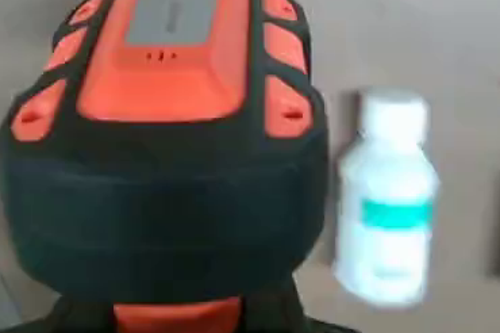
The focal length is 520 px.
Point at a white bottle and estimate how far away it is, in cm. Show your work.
Location: (388, 201)
Opposite edges: (372, 305), (397, 98)
Size in pixels = √((397 − 372)² + (305 − 98)²) = 209 px
Real size ≈ 10.2 cm
Distance = focal length × real size / size in pixels = 520 × 10.2 / 209 = 25.4 cm
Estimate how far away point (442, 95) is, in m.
0.27
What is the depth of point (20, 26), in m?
0.26
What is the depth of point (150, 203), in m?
0.07
